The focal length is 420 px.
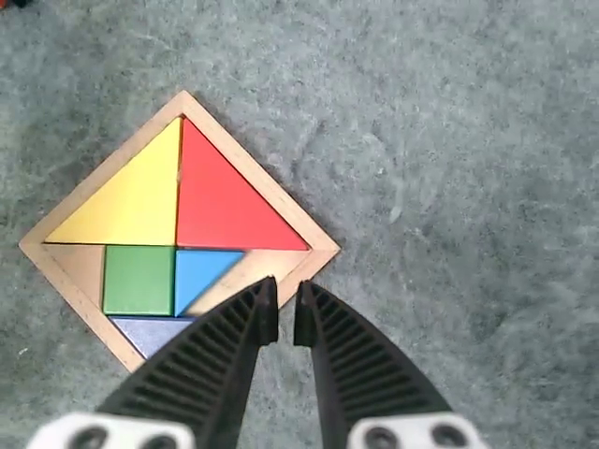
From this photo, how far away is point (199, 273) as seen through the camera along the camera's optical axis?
0.218 metres

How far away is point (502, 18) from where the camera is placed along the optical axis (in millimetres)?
234

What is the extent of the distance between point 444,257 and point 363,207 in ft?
0.165

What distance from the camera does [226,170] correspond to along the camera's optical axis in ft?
0.732

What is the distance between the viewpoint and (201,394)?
0.275 ft

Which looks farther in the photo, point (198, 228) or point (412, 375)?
point (198, 228)

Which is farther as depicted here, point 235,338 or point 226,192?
point 226,192

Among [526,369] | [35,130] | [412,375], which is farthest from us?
[35,130]

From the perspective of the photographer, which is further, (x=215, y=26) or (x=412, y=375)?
(x=215, y=26)

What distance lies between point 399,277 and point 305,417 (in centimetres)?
8.7

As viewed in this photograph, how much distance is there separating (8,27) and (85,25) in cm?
4.8

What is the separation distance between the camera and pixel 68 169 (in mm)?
234

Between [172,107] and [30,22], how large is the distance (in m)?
0.106

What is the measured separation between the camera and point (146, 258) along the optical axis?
0.219 meters

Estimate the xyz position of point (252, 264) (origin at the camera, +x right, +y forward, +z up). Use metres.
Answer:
(-0.030, 0.225, -0.021)

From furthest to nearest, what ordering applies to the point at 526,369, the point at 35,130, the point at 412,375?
the point at 35,130
the point at 526,369
the point at 412,375

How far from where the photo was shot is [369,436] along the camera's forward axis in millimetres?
73

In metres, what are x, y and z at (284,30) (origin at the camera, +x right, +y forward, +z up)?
(-0.013, 0.238, 0.110)

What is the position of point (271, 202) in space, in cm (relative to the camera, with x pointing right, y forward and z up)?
(-2.0, 22.1, 1.2)

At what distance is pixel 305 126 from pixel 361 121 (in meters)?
0.031

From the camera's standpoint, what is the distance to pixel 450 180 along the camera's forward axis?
22.6 centimetres

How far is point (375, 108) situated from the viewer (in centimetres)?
23.2

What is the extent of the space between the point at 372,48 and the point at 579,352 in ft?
0.637
